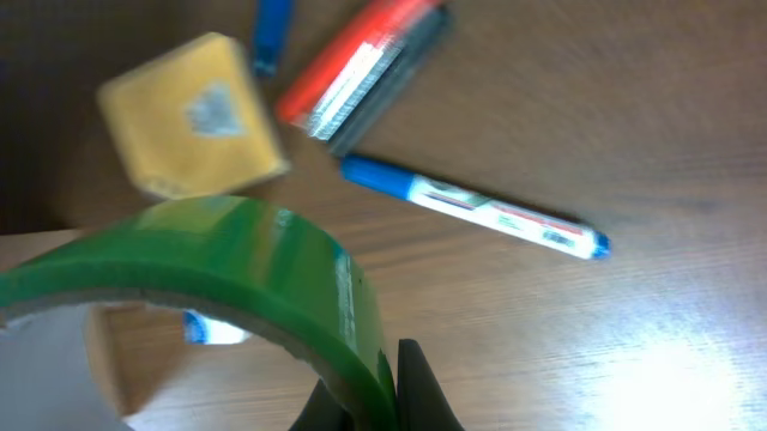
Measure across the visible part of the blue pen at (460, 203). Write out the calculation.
Actual size: about 14.0 cm
Opposite edges: (342, 166), (609, 250)
Size in pixels = sqrt((609 - 342)^2 + (250 - 166)^2) = 280 px
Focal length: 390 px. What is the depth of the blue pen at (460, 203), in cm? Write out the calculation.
Distance from the camera = focal length * actual size / size in pixels = 390 * 14.0 / 280 = 19.5 cm
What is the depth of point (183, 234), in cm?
6.8
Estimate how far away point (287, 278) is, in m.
0.067
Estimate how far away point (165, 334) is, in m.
0.248
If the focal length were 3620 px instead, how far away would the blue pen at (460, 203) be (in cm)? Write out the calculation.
Distance from the camera = focal length * actual size / size in pixels = 3620 * 14.0 / 280 = 181.0 cm
